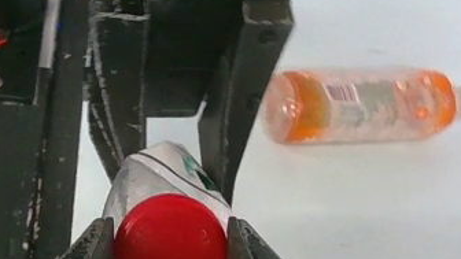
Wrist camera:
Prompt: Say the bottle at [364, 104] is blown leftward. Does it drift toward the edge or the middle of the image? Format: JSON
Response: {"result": "the middle"}

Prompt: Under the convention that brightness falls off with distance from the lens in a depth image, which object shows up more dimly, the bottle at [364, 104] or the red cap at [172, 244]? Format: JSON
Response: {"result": "the bottle"}

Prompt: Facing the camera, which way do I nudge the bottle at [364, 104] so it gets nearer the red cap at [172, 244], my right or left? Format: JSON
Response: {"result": "right"}

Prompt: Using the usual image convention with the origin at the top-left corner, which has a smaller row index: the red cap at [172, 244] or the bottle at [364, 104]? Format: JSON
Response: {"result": "the bottle"}

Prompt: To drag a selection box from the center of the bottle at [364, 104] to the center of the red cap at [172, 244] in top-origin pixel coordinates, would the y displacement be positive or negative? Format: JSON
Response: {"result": "positive"}

